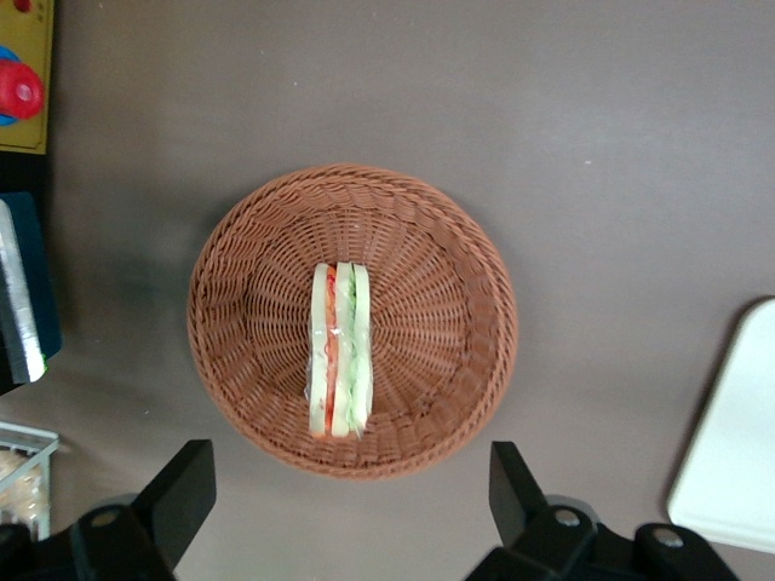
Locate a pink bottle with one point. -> no pink bottle in view
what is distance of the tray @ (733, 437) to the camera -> 18.2 inches
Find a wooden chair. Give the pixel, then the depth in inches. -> no wooden chair in view
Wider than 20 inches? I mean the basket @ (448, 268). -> no
